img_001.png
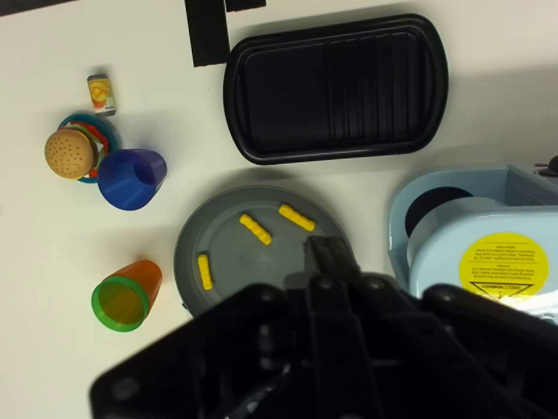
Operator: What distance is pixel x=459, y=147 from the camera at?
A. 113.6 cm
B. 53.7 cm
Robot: B. 53.7 cm
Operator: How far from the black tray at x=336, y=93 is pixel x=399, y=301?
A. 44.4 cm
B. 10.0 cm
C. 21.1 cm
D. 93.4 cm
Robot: A. 44.4 cm
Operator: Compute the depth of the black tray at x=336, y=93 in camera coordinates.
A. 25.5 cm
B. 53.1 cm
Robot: B. 53.1 cm
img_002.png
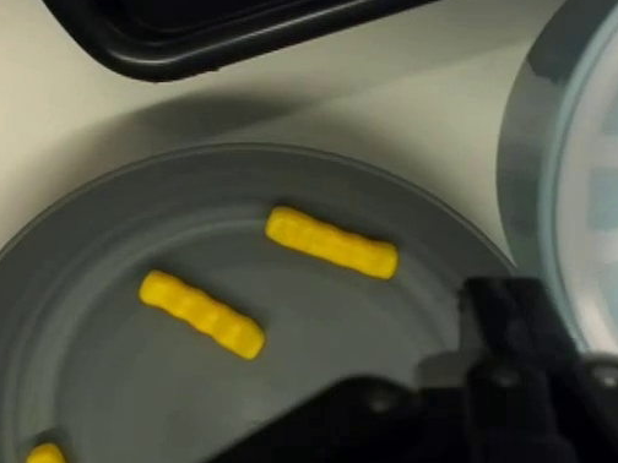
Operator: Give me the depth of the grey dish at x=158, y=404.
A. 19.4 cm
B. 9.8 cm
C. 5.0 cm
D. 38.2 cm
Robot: D. 38.2 cm
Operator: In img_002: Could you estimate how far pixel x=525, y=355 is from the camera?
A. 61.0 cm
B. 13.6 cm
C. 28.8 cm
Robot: B. 13.6 cm
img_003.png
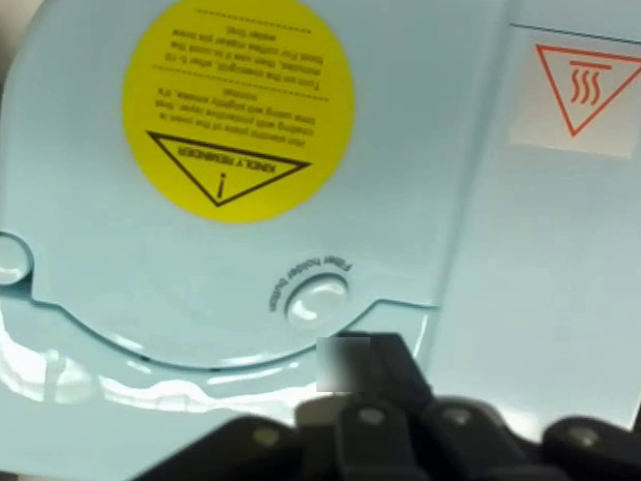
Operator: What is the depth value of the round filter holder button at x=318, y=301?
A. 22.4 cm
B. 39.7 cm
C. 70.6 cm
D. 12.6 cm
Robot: A. 22.4 cm
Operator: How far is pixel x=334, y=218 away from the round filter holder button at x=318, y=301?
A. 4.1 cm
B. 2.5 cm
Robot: B. 2.5 cm
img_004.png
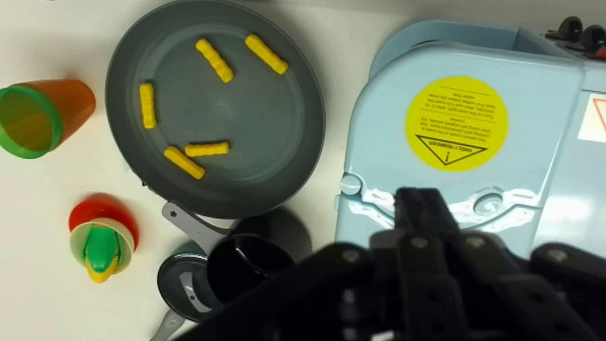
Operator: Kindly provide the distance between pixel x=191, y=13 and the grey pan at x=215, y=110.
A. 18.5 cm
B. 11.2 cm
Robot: B. 11.2 cm
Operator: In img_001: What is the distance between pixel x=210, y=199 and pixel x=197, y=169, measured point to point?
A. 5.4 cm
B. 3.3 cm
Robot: A. 5.4 cm
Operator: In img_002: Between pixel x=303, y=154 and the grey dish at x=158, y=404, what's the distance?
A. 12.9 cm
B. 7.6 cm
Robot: A. 12.9 cm
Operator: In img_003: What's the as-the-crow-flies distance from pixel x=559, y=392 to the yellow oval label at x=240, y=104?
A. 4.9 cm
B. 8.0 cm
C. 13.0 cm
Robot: C. 13.0 cm
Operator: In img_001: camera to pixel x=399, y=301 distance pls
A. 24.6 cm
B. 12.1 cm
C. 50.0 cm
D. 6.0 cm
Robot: B. 12.1 cm
